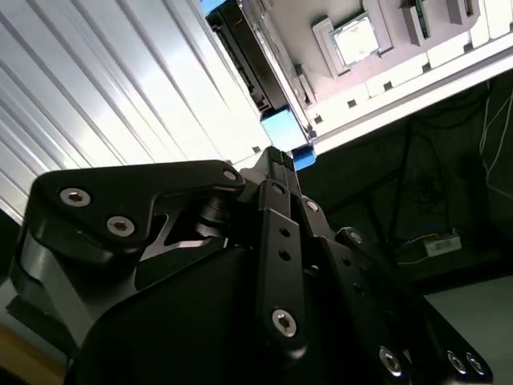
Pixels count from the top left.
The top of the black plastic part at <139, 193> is 30 cm above the table.
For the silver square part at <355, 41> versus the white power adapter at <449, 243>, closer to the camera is the silver square part.
